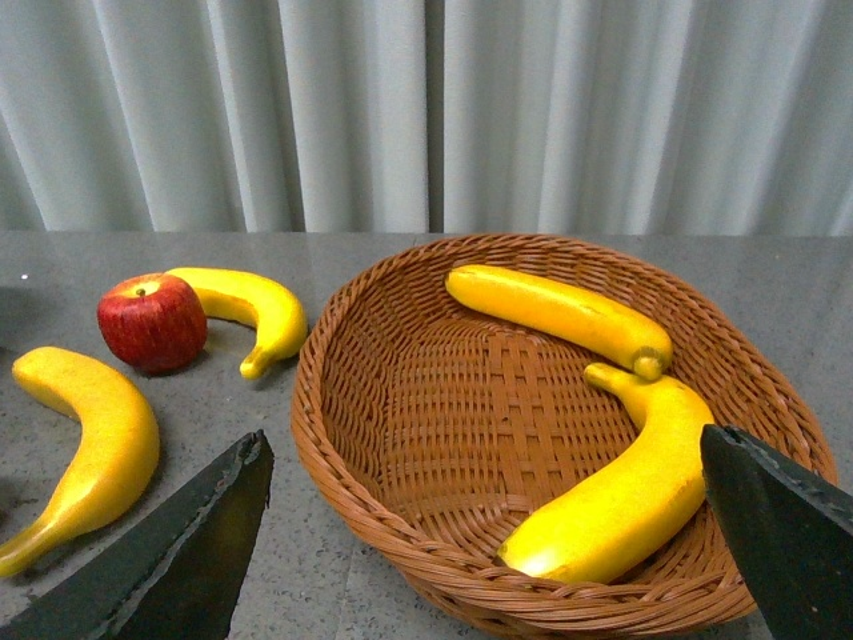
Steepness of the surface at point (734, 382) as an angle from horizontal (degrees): 66 degrees
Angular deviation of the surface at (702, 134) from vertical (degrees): 3 degrees
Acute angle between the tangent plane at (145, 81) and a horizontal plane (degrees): 86 degrees
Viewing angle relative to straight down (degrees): 61 degrees
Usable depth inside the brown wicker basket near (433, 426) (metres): 0.06 m
